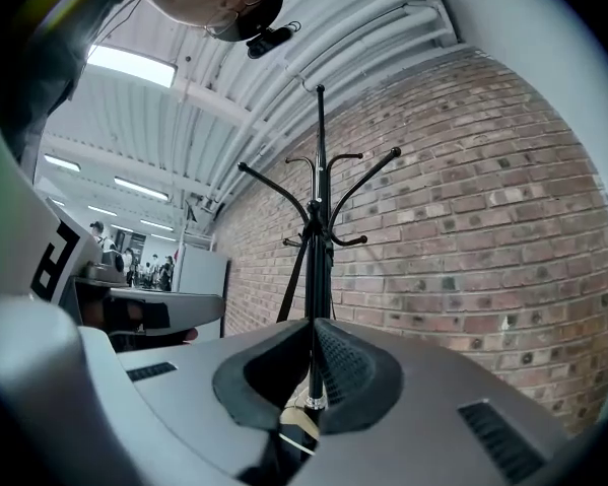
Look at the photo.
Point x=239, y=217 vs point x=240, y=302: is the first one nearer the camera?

no

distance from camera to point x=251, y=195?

1.76 m

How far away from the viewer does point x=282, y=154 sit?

1.39 m

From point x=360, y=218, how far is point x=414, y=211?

0.21 m

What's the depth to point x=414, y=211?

0.44 m

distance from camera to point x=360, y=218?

0.60 m

